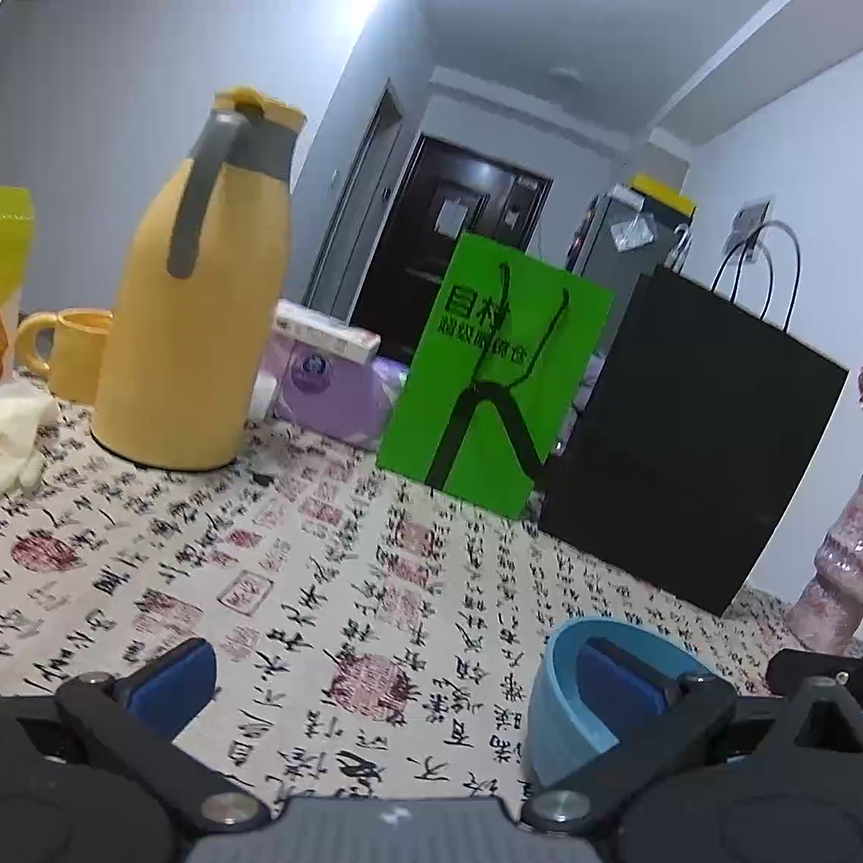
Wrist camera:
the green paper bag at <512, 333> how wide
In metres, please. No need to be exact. roughly 0.18 m
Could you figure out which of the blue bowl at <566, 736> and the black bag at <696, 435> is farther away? the black bag
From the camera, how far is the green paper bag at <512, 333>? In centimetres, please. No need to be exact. roughly 58 cm
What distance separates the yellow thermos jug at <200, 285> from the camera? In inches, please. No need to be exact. roughly 15 in
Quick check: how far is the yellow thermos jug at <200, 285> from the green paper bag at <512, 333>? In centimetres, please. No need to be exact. roughly 33 cm
